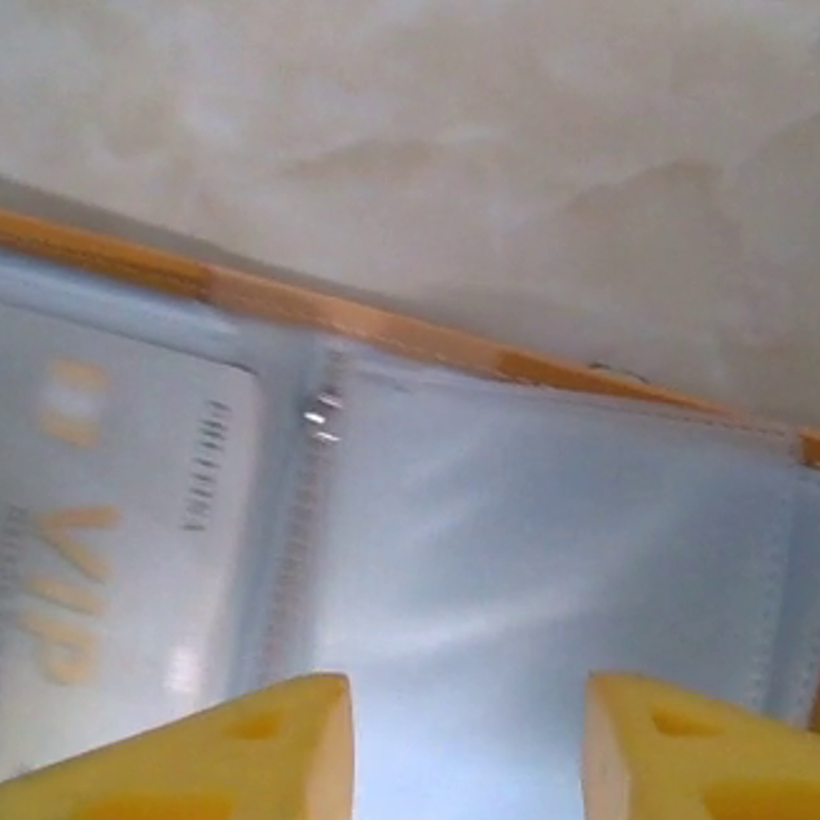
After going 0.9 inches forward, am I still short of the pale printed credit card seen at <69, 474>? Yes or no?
yes
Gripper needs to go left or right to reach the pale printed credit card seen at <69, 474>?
left
